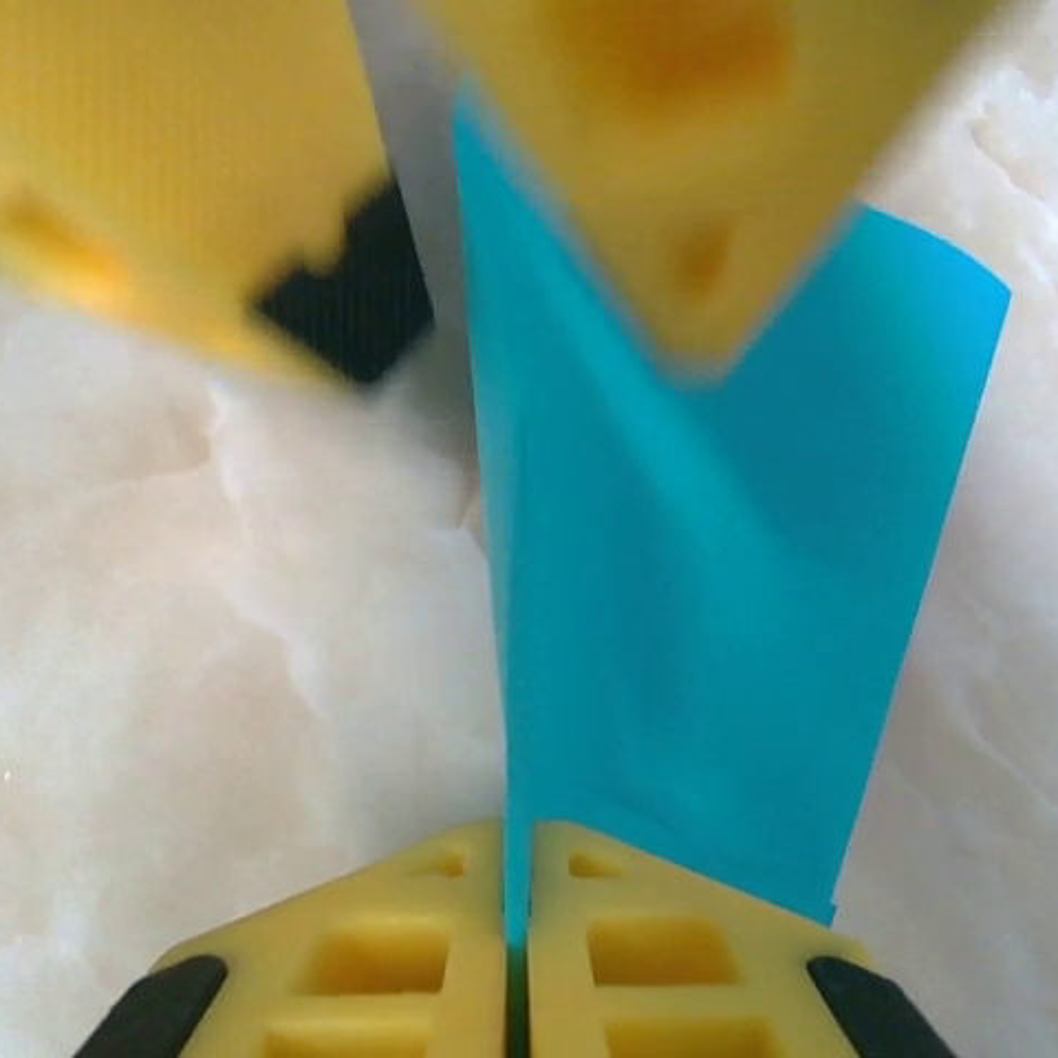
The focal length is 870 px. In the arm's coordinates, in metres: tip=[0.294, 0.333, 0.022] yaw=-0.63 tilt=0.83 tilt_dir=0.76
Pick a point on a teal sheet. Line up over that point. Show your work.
Teal sheet: pixel (715, 552)
Where the gripper would land: (501, 866)
Offset right in the picture ≈ 0.029 m
Offset up in the picture ≈ 0.041 m
Picture right, in the arm's axes = (cos(yaw), sin(yaw)) = (cos(-0.63), sin(-0.63)) = (0.808, -0.589)
Picture up, in the arm's axes = (-sin(yaw), cos(yaw)) = (0.589, 0.808)
Move = offset right × picture right + offset up × picture up = 0.029 × (0.808, -0.589) + 0.041 × (0.589, 0.808) = (0.048, 0.016) m
Goal = tip + move = (0.294, 0.333) + (0.048, 0.016) = (0.342, 0.349) m
Distance to move = √(0.048² + 0.016²) = 0.051 m
Lined up before the move (within 0.02 m)? 0.051 ≥ 0.02, so no
